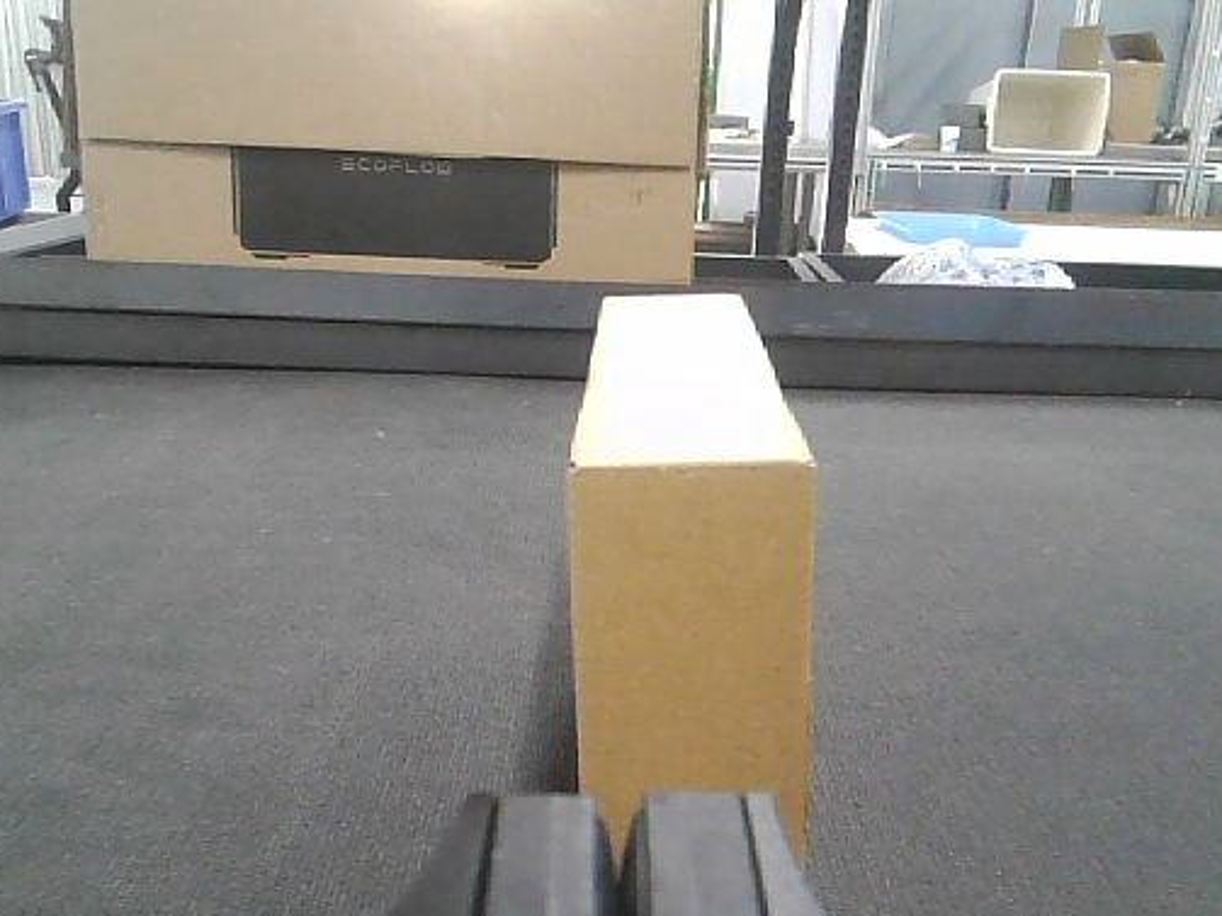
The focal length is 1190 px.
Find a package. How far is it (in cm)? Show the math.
Pixel: (691, 462)
Endpoints: (572, 572), (812, 572)
Size in the image = 812 - 572 = 240 px
True size ≈ 5.2 cm
Distance = focal length · true size / size in the image = 1190 · 5.2 / 240 = 25.8 cm
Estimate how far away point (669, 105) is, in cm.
90.8
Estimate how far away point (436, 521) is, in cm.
65.2
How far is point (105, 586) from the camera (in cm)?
56.0
